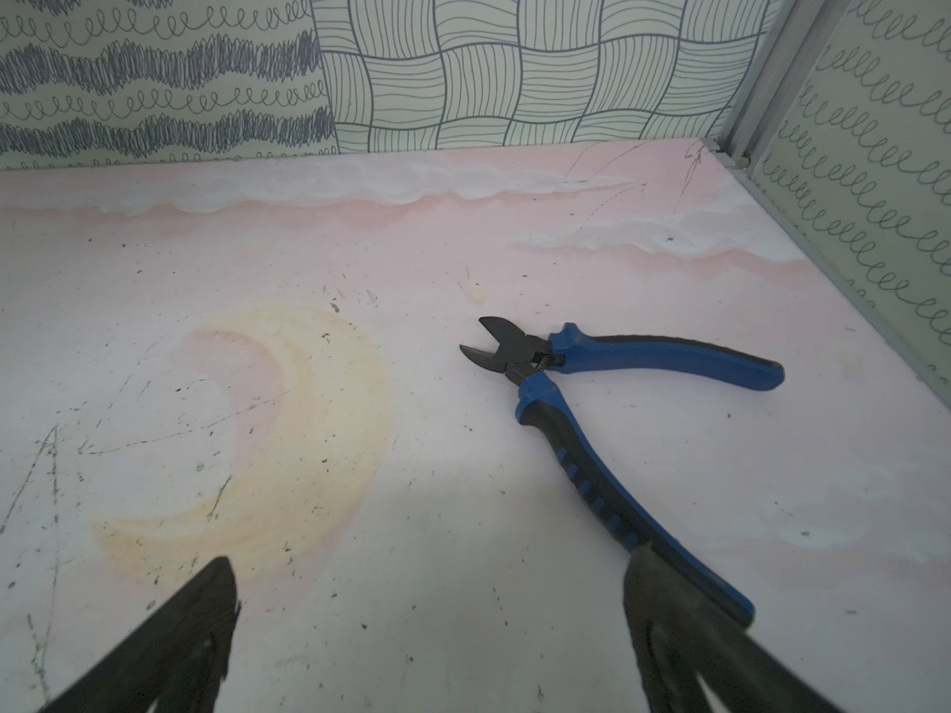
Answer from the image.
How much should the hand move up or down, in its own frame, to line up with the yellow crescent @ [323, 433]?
down by 0.035 metres
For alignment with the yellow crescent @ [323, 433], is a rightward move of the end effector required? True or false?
false
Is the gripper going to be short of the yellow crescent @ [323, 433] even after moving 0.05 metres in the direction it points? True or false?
true
